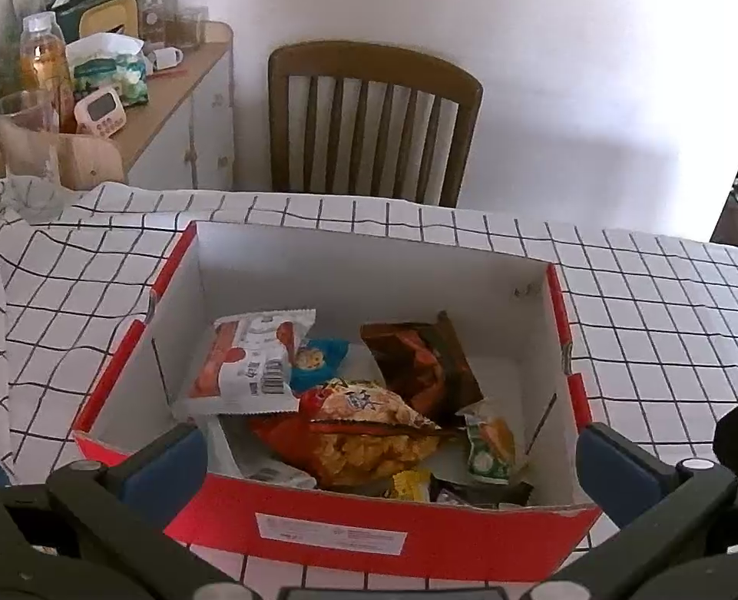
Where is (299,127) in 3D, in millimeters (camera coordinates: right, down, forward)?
(-152, -374, 1209)

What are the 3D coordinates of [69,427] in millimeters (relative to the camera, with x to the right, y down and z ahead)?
(-224, 95, 382)

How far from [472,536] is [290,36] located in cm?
108.4

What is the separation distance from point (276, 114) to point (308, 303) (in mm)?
829

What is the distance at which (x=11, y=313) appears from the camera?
467 mm

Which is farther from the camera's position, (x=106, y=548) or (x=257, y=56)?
(x=257, y=56)

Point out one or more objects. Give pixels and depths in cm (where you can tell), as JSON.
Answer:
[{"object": "cluttered sideboard", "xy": [153, 85]}, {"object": "brown wrapper", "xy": [417, 366], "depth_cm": 39.1}, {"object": "glass", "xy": [26, 152]}, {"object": "red cardboard box", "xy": [367, 535], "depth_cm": 28.4}, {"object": "wooden chair", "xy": [371, 124], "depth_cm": 118.8}, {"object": "orange chips bag", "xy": [361, 432], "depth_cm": 31.5}]

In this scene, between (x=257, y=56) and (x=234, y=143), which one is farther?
(x=234, y=143)

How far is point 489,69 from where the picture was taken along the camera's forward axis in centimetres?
114.0

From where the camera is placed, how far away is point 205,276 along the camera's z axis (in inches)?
17.48

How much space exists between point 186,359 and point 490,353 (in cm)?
24.5

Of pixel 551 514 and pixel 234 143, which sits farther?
pixel 234 143

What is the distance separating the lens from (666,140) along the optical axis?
3.996 feet

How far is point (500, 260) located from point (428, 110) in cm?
79.5

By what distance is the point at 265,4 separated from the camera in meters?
1.055

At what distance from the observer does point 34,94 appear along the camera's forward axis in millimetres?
532

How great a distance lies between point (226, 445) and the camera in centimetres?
34.3

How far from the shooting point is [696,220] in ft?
4.455
